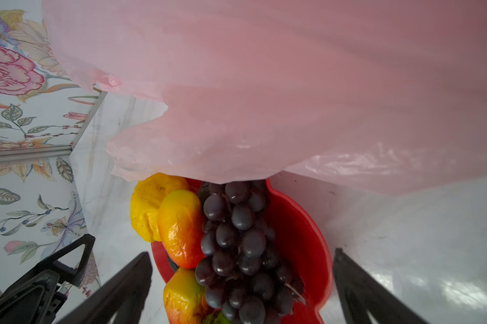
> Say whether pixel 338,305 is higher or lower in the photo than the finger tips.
In the photo, pixel 338,305 appears lower than the finger tips.
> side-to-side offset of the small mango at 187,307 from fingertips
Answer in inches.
Roughly 1.8 in to the left for the small mango at 187,307.
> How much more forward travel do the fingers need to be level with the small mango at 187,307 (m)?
Around 0.030 m to go.
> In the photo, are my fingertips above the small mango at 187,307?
Yes.
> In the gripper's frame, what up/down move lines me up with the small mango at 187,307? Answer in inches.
The up/down offset of the small mango at 187,307 from the tool axis, in the gripper's frame, is 3.9 in down.
